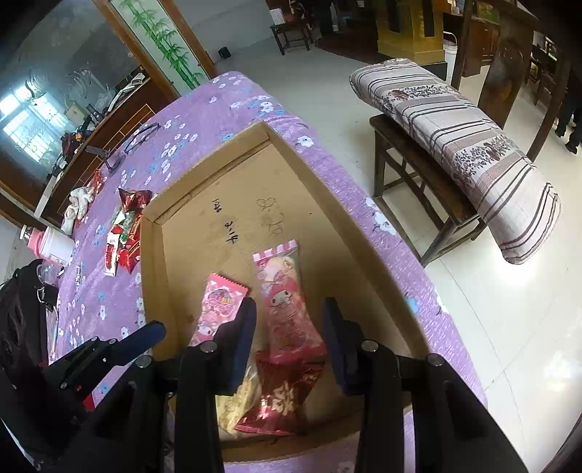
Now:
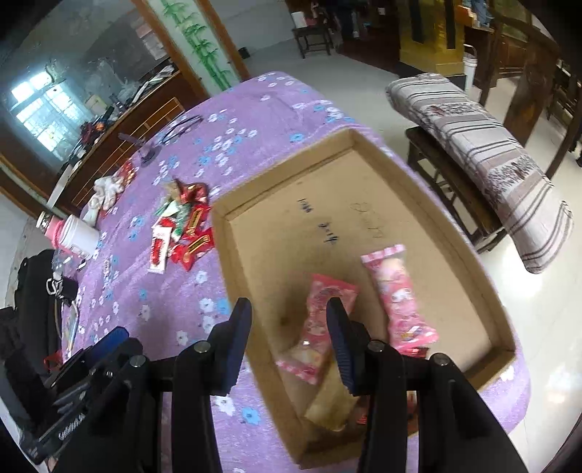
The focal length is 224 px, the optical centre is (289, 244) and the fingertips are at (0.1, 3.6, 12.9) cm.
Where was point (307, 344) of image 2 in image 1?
[196, 342]
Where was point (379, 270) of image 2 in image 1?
[265, 270]
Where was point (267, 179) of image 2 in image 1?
[186, 183]
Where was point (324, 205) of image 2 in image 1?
[233, 203]
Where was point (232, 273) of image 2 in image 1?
[153, 274]
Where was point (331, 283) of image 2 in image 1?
[224, 284]
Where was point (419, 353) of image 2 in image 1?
[307, 365]
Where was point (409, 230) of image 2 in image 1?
[311, 224]
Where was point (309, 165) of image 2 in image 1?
[225, 163]
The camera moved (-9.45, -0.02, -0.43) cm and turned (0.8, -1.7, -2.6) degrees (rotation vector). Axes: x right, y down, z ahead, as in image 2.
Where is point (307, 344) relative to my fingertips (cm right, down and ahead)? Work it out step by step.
In image 1: (196, 342)
Lens distortion: too large to triangulate
Depth by eye ≈ 17.7 cm
Right of the camera ≈ 1.5 cm
Down from the camera ≈ 8.4 cm
From the fingertips = (right, down, depth) − fingertips = (1.5, 8.4, 17.7) − (0.1, 3.6, 12.9) = (1.4, 4.8, 4.8) cm
Would closing now pinch that exact spot? no
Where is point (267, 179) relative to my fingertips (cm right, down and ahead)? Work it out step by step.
In image 1: (186, 183)
Lens distortion: too large to triangulate
Depth by eye ≈ 26.6 cm
Right of the camera ≈ -2.6 cm
Down from the camera ≈ -8.1 cm
From the fingertips = (right, down, depth) − fingertips = (-2.6, -8.1, 26.6) − (0.1, 3.6, 12.9) = (-2.7, -11.7, 13.7) cm
Would closing now pinch that exact spot? no
